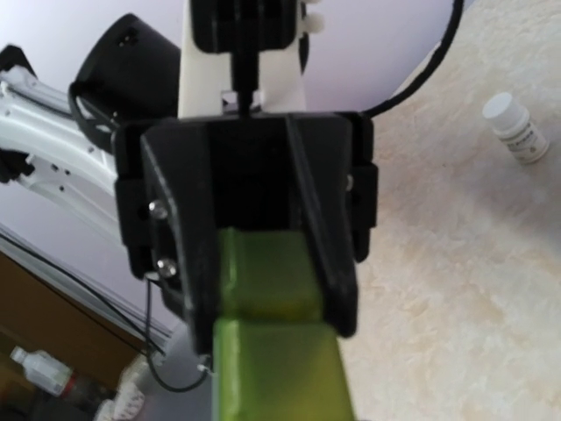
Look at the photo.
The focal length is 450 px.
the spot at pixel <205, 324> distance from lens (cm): 8.9
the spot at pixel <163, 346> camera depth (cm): 81.9
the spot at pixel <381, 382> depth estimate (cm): 34.2
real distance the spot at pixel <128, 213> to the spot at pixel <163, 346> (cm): 72.3
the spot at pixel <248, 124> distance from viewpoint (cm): 15.1
